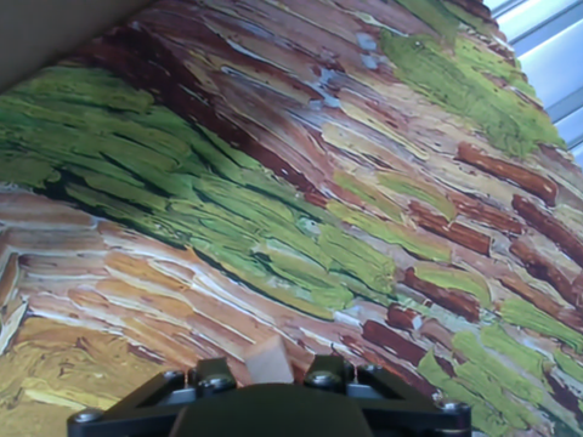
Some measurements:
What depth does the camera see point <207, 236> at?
28.3 centimeters
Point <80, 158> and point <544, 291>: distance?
25.0 centimeters
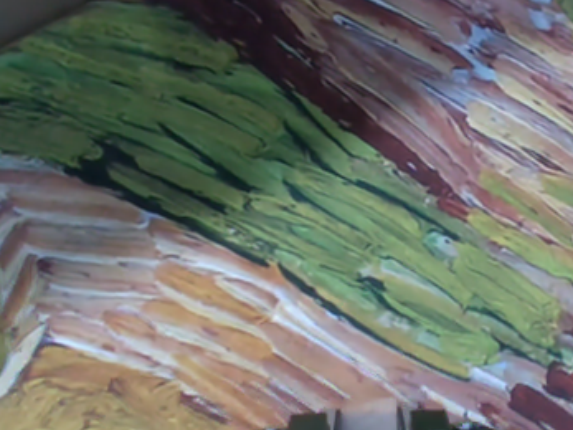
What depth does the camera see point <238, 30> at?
27.8 centimeters
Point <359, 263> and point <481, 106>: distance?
7.4 centimeters
